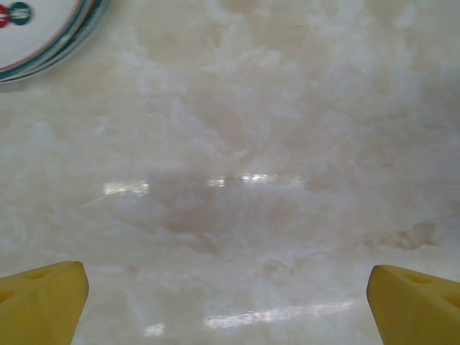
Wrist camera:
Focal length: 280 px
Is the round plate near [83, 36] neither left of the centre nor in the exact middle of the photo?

no

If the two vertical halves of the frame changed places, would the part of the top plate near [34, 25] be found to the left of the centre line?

no

